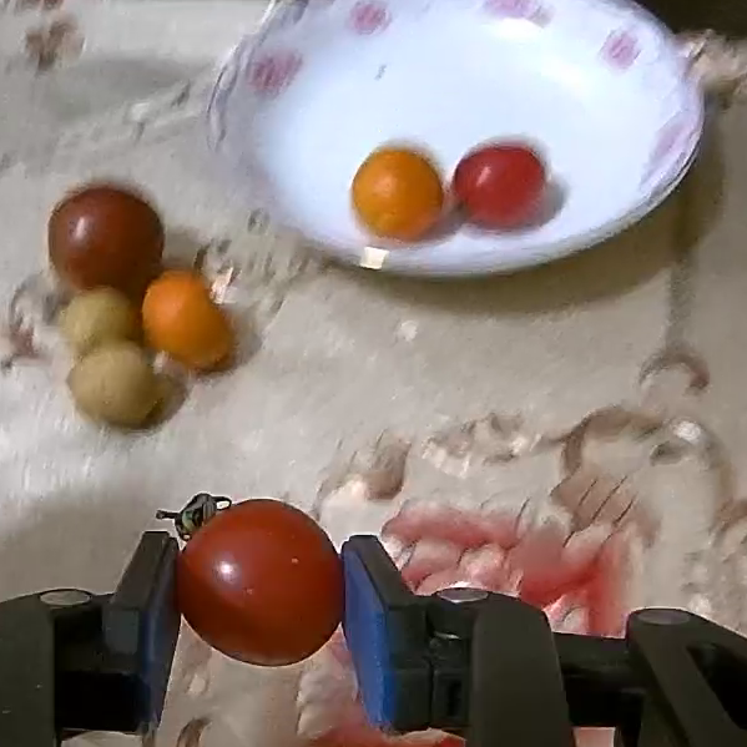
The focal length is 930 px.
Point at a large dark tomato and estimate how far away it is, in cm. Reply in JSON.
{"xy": [258, 576], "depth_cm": 13.1}
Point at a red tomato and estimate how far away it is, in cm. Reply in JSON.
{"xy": [500, 182], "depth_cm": 29.7}
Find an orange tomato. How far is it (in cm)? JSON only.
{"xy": [188, 328], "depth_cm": 28.9}
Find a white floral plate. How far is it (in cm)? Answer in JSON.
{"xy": [445, 59], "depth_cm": 37.8}
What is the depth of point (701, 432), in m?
0.26
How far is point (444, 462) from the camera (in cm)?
26.6
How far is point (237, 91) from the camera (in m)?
0.35
